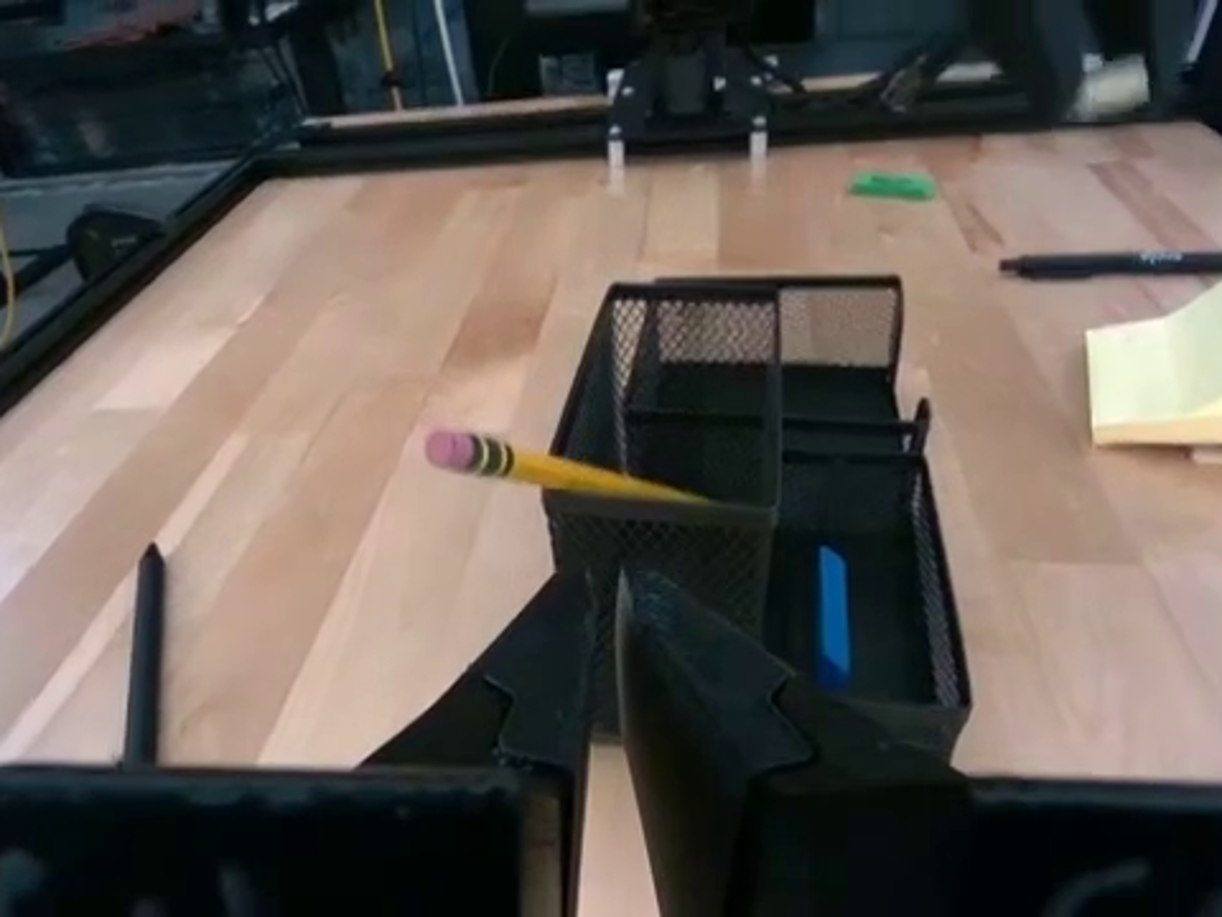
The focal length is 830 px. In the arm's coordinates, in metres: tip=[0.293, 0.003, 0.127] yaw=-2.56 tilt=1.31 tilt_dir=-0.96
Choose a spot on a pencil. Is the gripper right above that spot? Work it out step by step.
Pencil: at (548, 469)
Spot straight below the gripper: below the image
Offset right in the image ≈ -0.008 m
Offset up in the image ≈ 0.064 m
Image right, in the arm's axes = (cos(yaw), sin(yaw)) = (cos(-2.56), sin(-2.56)) = (-0.836, -0.549)
Image up, in the arm's axes = (-sin(yaw), cos(yaw)) = (0.549, -0.836)
Move = offset right · image right + offset up · image up = -0.008 · (-0.836, -0.549) + 0.064 · (0.549, -0.836) = (0.042, -0.049) m
New position = tip + move = (0.293, 0.003) + (0.042, -0.049) = (0.335, -0.046) m
Length of the move = √(0.042² + (-0.049)²) = 0.065 m
Lined up (within 0.02 m)? 0.065 ≥ 0.02, so no
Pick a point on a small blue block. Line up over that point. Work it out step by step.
Small blue block: at (831, 612)
Spot straight below the gripper: below the image
Offset right in the image ≈ 0.070 m
Offset up in the image ≈ 0.100 m
Image right, in the arm's axes = (cos(yaw), sin(yaw)) = (cos(-2.56), sin(-2.56)) = (-0.836, -0.549)
Image up, in the arm's axes = (-sin(yaw), cos(yaw)) = (0.549, -0.836)
Move = offset right · image right + offset up · image up = 0.070 · (-0.836, -0.549) + 0.100 · (0.549, -0.836) = (-0.004, -0.122) m
New position = tip + move = (0.293, 0.003) + (-0.004, -0.122) = (0.289, -0.119) m
Length of the move = √((-0.004)² + (-0.122)²) = 0.122 m
Already lined up (within 0.02 m)? 0.122 ≥ 0.02, so no
